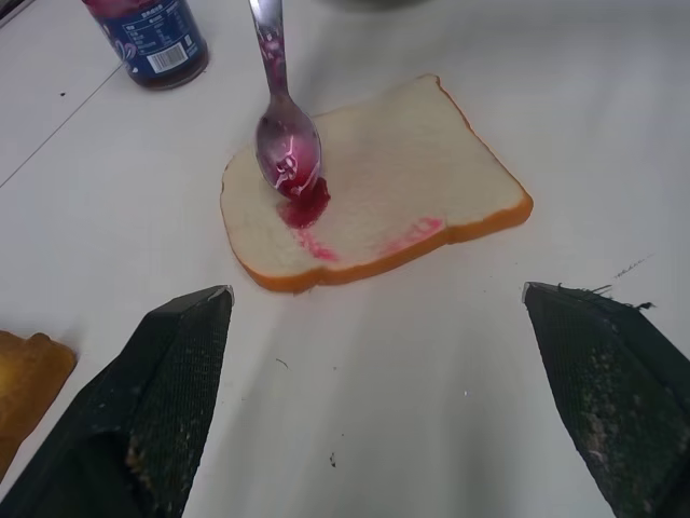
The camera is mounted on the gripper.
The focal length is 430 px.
Measured point to point, the jam located at (305, 205) and the spoon located at (283, 126) are 1.5 inches apart.
In the real scene, the spot at pixel (467, 71) and the spot at pixel (208, 205) are separated by 6.7 inches, point to point.
Along the camera's viewing axis, the jam located at (305, 205) is 8.0 inches out.
Checking the spot at pixel (467, 71) against the spoon located at (283, 126), the one with less depth is the spoon located at (283, 126).
